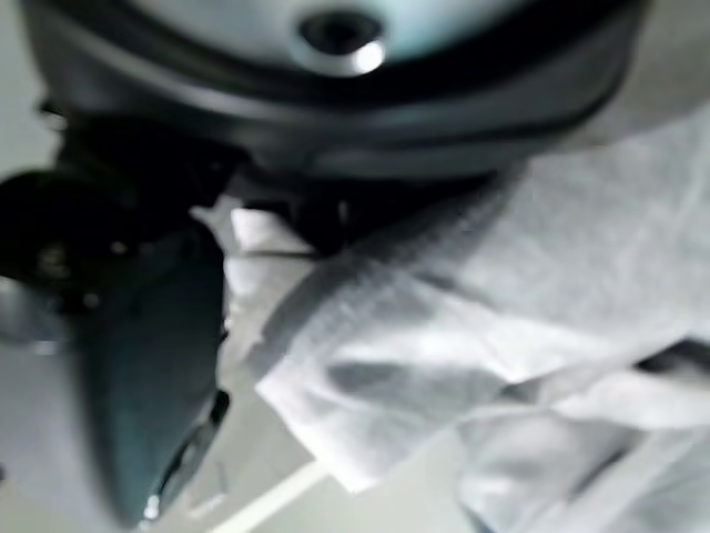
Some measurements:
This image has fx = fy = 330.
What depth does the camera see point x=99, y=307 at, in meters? ~0.044 meters
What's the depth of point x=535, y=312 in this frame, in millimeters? ~84 millimeters
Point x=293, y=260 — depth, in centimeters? ~9.3 centimeters
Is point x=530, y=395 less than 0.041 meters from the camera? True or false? False
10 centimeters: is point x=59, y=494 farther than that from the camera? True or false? False
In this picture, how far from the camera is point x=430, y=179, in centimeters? ~7.2 centimeters
